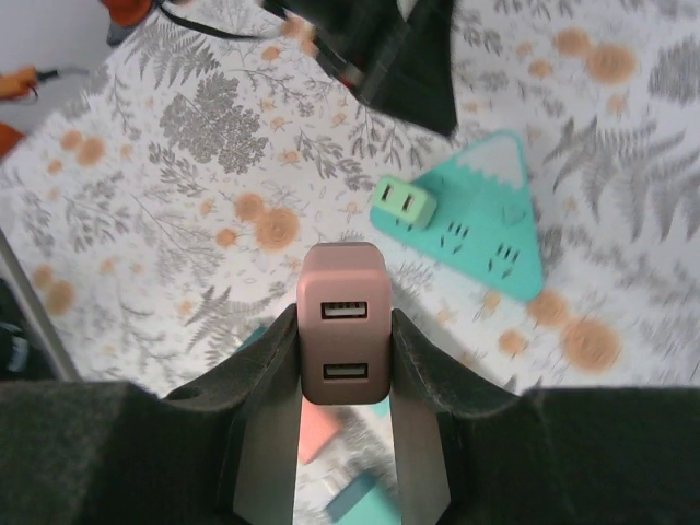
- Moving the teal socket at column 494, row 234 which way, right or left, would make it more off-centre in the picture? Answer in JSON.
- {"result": "right"}
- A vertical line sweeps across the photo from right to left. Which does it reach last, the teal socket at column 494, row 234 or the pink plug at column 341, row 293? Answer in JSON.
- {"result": "the pink plug"}
